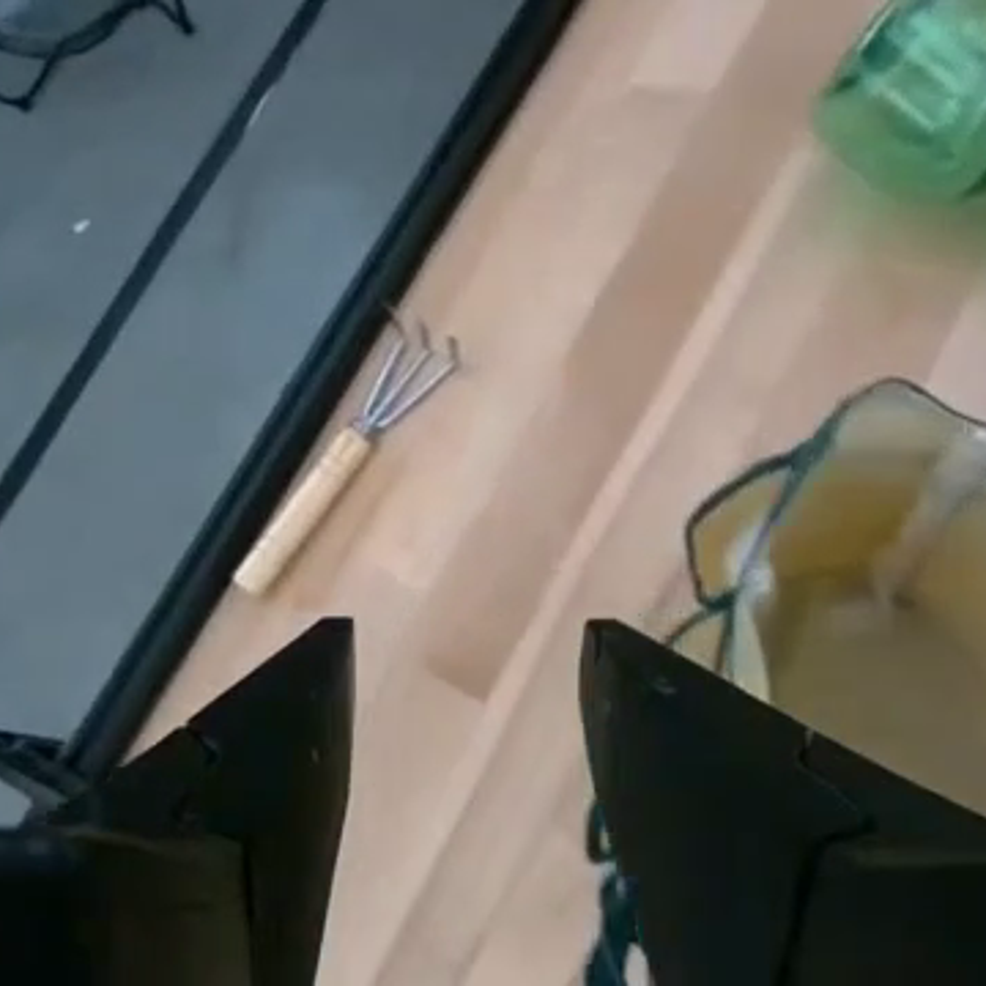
My fingers need to get to the green spray bottle at (951, 113). Left or right, up or down, forward or back, by how much each in millimeters? Roughly is fine.
Move the gripper 194 millimetres to the right, 79 millimetres up and 249 millimetres forward.
Is the thin wooden-handled rake at (420, 365) at a distance of less than 400 millimetres from the tips of the gripper fingers?
Yes.
